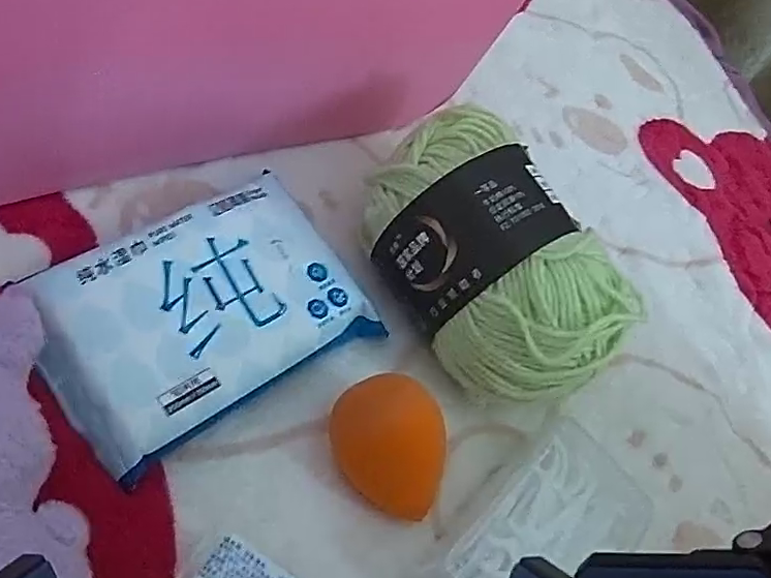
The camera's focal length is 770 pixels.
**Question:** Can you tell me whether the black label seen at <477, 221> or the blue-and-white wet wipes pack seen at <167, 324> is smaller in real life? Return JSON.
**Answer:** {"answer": "black label"}

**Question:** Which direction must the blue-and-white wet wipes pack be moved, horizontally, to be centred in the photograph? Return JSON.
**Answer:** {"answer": "right"}

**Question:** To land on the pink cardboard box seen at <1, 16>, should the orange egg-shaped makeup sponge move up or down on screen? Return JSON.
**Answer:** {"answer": "up"}

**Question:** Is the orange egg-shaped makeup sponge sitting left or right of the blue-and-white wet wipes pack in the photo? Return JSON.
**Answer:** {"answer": "right"}

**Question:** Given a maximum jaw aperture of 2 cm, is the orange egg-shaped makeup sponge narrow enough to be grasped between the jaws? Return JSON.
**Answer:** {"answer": false}

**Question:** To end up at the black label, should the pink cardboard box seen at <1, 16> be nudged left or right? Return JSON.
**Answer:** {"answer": "right"}

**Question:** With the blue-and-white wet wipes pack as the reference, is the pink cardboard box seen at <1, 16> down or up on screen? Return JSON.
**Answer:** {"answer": "up"}

